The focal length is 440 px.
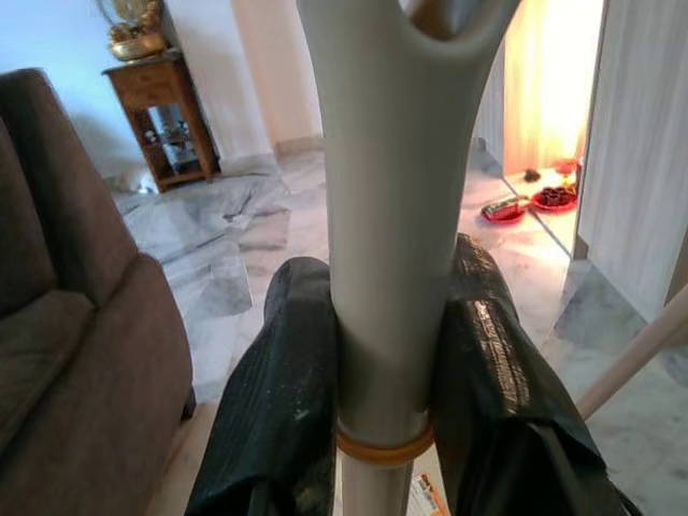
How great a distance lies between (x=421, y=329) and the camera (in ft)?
0.240

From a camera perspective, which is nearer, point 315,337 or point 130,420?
point 315,337

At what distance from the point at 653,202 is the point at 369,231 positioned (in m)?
1.090

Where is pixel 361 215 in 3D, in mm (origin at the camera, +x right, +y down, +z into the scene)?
(2, -6, 64)

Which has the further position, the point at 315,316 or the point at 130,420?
the point at 130,420

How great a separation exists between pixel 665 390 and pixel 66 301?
1.197 m

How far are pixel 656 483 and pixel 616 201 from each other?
625 millimetres

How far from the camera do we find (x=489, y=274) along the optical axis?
3.34 inches

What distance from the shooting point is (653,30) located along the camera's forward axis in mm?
849

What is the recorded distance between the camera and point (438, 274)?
0.070 metres

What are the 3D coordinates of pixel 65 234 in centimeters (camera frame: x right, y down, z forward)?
(-51.4, -3.9, 80.6)

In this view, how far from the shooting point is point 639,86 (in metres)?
0.918

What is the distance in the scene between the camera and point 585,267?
131.0 centimetres

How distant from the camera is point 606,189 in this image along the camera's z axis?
3.659 feet

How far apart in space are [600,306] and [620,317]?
2.28 inches

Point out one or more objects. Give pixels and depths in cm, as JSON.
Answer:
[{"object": "broom handle", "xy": [376, 215], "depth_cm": 6.3}]

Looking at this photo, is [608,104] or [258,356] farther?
[608,104]

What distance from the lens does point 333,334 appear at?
69mm
